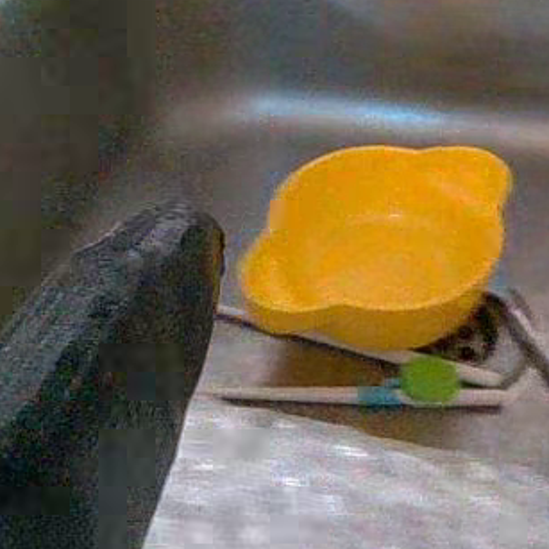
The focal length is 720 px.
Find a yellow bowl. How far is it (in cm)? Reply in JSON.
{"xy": [376, 240], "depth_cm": 34.7}
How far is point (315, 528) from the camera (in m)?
0.099
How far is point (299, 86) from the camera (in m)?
0.427
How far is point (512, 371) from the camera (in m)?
0.340
